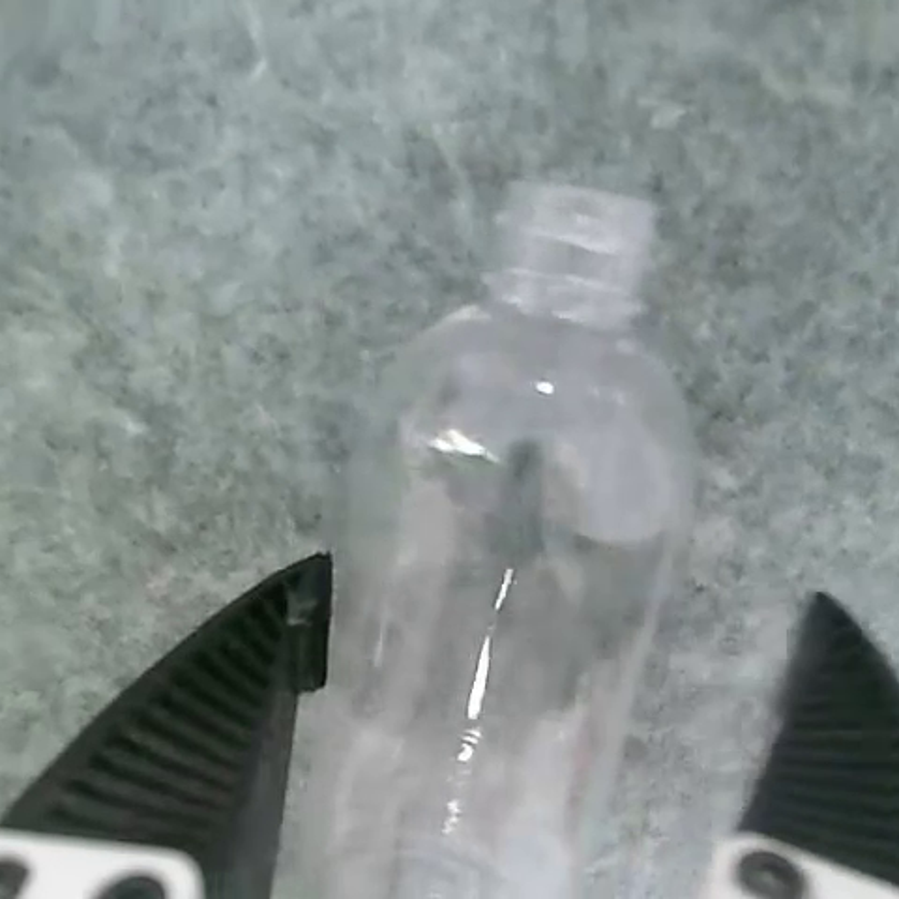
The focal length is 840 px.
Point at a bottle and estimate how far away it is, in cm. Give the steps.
Location: (514, 534)
Endpoints: (342, 528), (678, 575)
Apparent size = sqrt((678 - 342)^2 + (575 - 528)^2) = 339 px
Actual size ≈ 5.5 cm
Depth = focal length * actual size / apparent size = 840 * 5.5 / 339 = 13.6 cm
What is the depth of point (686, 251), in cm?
12.3
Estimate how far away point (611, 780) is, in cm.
14.9
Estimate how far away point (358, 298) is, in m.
0.12
